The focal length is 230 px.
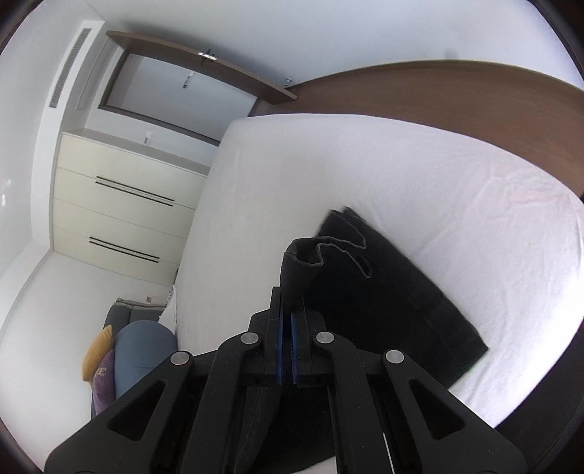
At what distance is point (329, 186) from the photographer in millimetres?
338

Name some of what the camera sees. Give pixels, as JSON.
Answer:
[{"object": "brown wooden headboard", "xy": [438, 94]}, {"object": "sheet", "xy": [365, 163]}, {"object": "gripped cloth", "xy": [299, 265]}, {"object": "jeans", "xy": [383, 299]}]

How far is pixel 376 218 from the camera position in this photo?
26.0cm

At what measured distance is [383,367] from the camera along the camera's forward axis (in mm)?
66

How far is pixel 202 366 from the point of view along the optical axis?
0.069m

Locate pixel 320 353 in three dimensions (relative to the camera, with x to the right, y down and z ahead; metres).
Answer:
(0.013, 0.043, 0.077)

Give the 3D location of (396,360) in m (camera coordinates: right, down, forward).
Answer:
(0.040, 0.044, 0.066)

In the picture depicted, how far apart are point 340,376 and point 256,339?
0.036m

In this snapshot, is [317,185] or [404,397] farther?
[317,185]

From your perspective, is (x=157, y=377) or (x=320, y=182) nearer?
(x=157, y=377)

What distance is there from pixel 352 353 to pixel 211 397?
0.050m

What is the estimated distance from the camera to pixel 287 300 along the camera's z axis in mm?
109

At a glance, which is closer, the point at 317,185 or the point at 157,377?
the point at 157,377

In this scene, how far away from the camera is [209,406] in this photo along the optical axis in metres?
0.048

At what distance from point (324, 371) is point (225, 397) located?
0.117ft

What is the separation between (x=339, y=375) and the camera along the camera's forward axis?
62 mm

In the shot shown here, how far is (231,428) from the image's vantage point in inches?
1.71

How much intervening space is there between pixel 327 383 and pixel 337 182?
29.9cm
